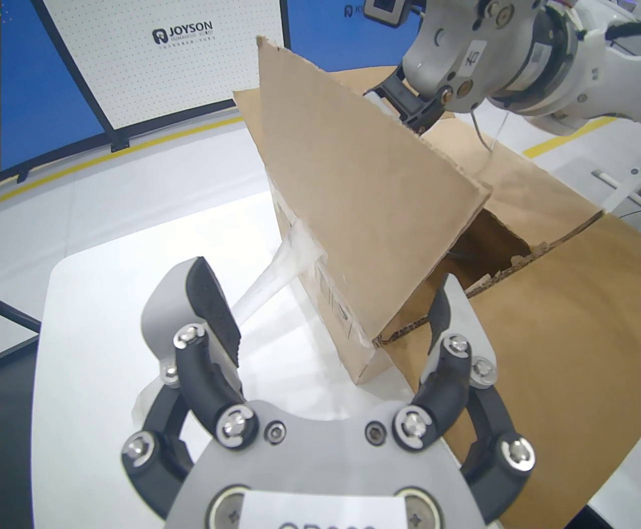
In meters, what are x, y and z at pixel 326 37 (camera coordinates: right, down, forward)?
(-0.015, -1.912, 1.916)

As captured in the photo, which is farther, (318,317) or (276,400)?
(318,317)

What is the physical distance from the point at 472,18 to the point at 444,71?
0.027 meters

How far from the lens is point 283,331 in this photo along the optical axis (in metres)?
0.328

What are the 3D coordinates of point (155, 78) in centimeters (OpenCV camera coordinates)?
(-123.4, -132.3, 159.9)

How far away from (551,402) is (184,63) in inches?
95.79

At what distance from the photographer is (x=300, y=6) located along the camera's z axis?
1.678 metres

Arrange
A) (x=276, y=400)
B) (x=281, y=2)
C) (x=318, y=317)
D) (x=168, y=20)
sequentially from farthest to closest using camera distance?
(x=281, y=2)
(x=168, y=20)
(x=318, y=317)
(x=276, y=400)

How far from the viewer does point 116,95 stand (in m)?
1.555

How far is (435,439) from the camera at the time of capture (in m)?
0.056

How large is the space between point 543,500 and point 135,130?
257.2 centimetres

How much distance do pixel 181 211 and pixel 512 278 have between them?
1.549 m

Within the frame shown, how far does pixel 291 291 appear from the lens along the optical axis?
14.35 inches

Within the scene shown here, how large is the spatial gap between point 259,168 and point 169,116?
0.983 meters

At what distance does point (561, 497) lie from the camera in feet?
0.326

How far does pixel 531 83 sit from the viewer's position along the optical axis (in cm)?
14.9

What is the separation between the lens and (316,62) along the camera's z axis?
6.672ft

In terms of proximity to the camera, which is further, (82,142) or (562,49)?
(82,142)

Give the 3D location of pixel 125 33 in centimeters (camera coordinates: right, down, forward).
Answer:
(-128.5, -146.1, 135.2)

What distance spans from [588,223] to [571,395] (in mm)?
200

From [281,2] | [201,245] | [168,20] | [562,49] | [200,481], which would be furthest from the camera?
[281,2]

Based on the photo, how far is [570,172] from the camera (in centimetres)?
158.4

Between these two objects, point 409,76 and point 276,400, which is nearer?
point 409,76
